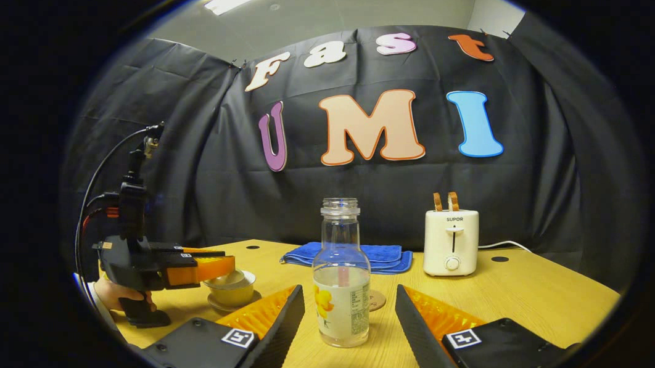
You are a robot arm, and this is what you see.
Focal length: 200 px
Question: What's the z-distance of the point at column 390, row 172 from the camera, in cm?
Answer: 62.5

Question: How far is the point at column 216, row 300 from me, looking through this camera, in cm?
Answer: 23.4

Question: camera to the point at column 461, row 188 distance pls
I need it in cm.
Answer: 51.6

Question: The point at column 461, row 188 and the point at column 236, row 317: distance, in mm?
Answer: 650

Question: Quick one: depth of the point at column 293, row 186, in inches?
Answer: 31.3

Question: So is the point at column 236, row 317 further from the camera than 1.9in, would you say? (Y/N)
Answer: Y

